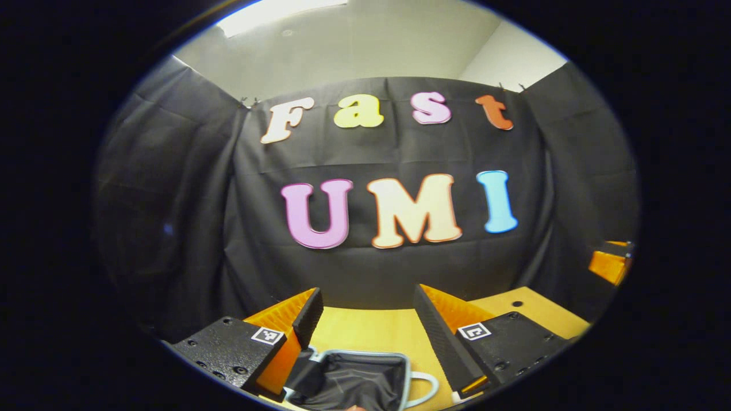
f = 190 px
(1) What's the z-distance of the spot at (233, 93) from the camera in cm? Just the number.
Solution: 106
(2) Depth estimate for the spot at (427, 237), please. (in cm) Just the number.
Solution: 67
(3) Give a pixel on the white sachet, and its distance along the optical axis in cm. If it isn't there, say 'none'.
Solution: none
